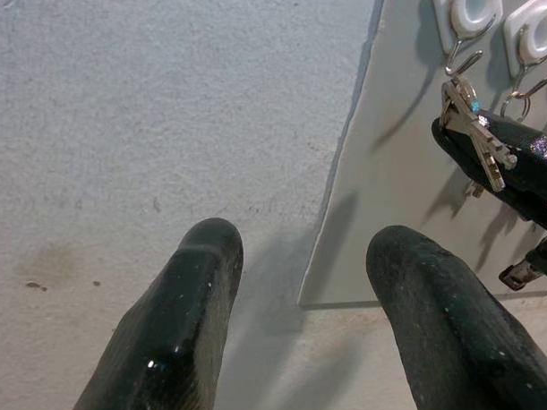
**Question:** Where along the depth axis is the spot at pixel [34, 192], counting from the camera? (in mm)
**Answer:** Maybe 165 millimetres.

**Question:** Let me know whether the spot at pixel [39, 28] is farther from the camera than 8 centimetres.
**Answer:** Yes.

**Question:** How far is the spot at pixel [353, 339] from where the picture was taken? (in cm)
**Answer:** 28.7 centimetres or so.

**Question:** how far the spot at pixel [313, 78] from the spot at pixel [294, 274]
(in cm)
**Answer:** I get 12.2 centimetres.

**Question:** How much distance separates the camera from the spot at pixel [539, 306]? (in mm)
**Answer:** Roughly 391 millimetres from the viewpoint.

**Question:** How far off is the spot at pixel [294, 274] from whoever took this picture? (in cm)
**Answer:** Its depth is about 23.7 centimetres.

